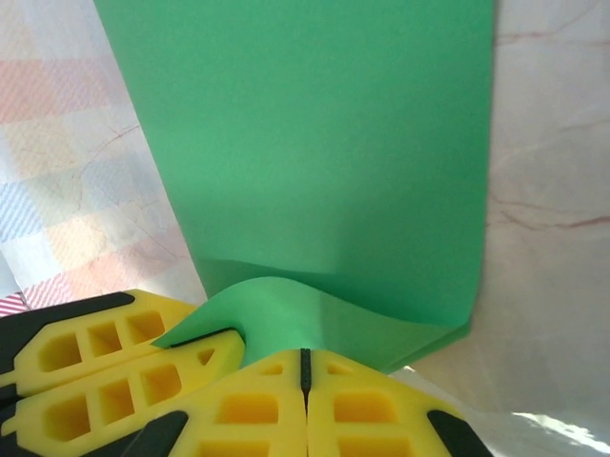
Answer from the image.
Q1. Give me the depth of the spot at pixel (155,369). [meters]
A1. 0.105 m.

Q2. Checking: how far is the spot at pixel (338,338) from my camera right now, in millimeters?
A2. 93 mm.

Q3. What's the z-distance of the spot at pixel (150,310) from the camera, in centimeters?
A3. 12.1 cm.

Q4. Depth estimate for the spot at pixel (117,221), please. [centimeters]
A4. 17.8 cm.

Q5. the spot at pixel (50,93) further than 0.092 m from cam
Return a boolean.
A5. True

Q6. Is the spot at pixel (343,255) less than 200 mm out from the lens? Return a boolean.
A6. True

